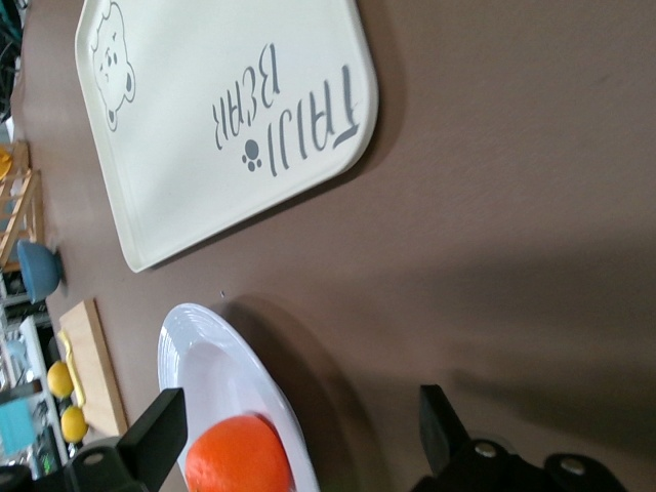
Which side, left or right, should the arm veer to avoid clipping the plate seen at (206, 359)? right
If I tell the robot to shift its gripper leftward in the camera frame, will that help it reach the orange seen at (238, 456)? yes
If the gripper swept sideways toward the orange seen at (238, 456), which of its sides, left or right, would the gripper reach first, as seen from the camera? right
